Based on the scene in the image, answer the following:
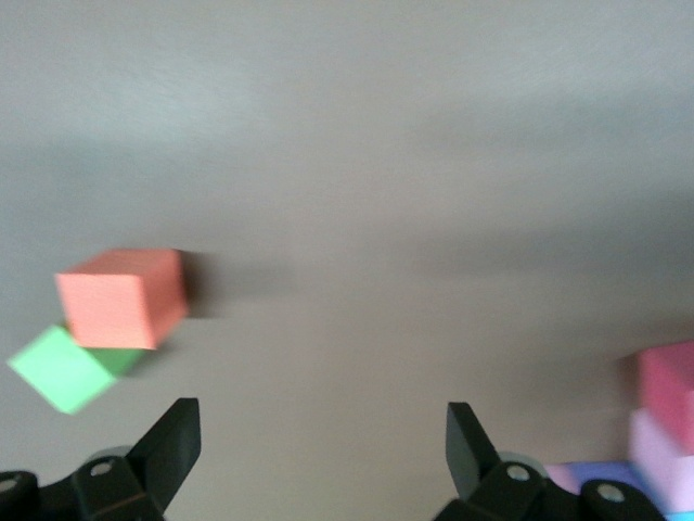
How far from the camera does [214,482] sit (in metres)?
0.44

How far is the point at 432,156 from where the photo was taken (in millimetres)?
317

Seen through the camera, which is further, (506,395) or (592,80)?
(506,395)

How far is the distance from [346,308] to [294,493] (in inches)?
8.69

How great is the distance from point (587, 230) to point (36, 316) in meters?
0.48

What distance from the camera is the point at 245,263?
0.35m

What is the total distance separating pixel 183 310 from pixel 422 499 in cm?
30.5

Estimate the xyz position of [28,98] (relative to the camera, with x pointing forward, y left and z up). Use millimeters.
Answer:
(317, 244, 127)

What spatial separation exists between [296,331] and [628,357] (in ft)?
0.96

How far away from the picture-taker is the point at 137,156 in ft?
1.07

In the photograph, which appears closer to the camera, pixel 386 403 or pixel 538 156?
pixel 538 156

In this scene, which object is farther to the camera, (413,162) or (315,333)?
(315,333)

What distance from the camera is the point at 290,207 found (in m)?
0.34

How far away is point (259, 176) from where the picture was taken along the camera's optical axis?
32.8 centimetres

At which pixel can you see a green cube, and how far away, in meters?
[61,370], 0.329 meters

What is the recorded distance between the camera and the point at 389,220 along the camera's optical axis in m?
0.34

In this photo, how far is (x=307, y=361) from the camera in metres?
0.38

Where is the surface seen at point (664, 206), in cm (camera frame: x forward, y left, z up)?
(32.0, -24.1, 4.5)
